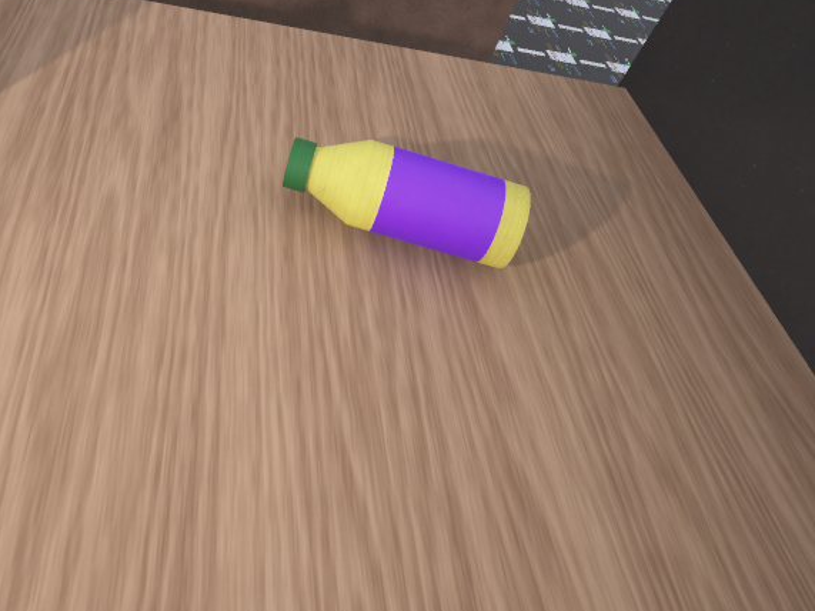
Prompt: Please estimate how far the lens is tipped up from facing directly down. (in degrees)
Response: about 43 degrees

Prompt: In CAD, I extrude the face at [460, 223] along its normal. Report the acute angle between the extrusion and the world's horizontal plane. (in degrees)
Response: about 25 degrees

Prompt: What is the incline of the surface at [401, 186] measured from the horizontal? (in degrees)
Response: about 41 degrees

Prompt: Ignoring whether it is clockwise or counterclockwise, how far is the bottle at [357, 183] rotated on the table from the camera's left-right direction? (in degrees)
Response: about 5 degrees

